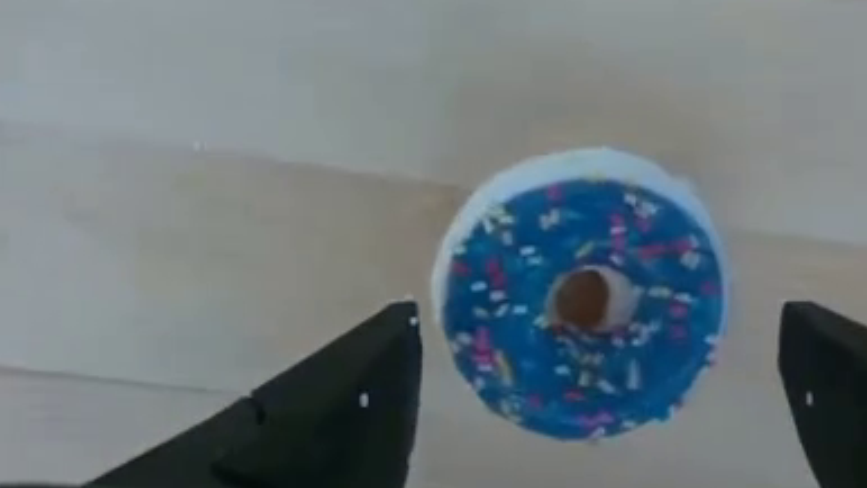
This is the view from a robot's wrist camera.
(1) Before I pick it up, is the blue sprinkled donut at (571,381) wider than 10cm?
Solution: no
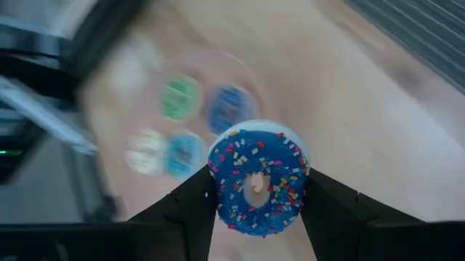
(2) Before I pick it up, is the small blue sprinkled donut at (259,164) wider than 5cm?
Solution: no
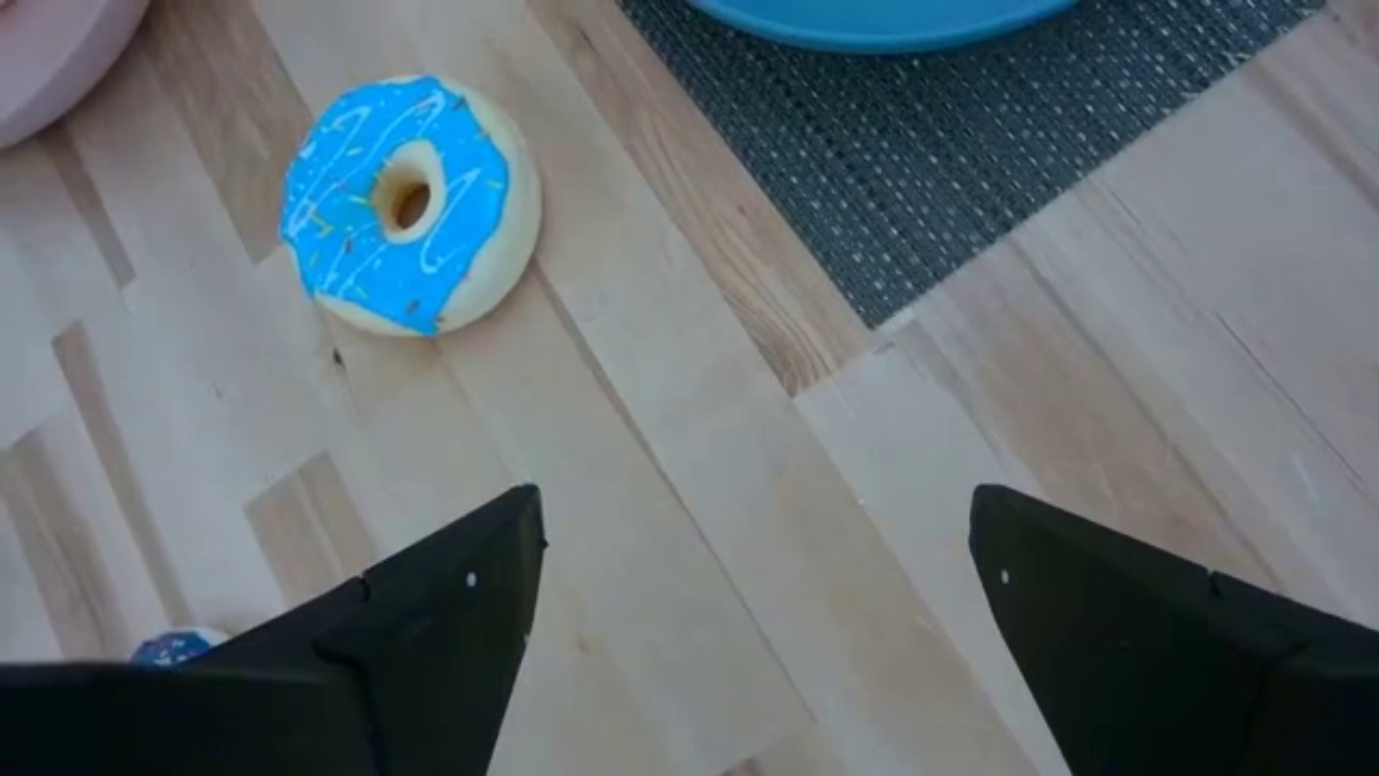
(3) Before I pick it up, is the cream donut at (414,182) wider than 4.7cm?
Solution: yes
